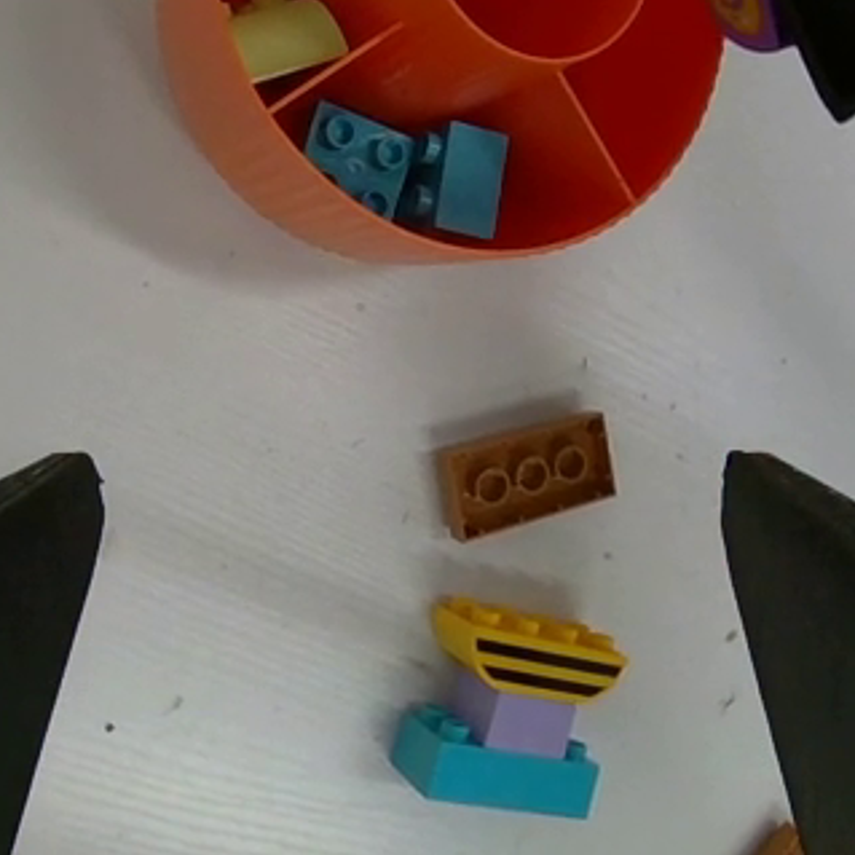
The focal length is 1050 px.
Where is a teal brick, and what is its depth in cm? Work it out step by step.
Location: (440, 759)
Edges: (394, 742), (594, 794)
Size in pixels = sqrt((594 - 394)**2 + (794 - 742)**2) = 207 px
Real size ~ 7.1 cm
Depth = focal length * real size / size in pixels = 1050 * 7.1 / 207 = 36.0 cm
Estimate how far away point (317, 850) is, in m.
0.351
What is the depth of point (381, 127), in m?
0.300
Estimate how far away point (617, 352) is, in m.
0.393
